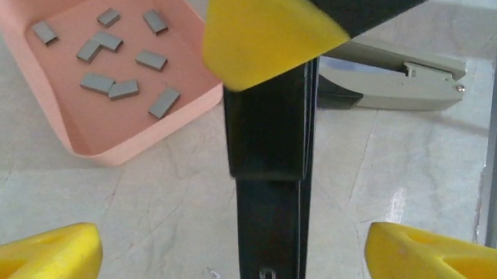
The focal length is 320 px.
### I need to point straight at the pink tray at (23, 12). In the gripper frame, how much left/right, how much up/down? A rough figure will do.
left: 0.18 m, up: 0.03 m

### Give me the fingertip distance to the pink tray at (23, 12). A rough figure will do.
approximately 0.29 m

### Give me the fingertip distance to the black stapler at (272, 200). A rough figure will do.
approximately 0.02 m

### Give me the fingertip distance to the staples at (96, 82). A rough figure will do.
approximately 0.22 m

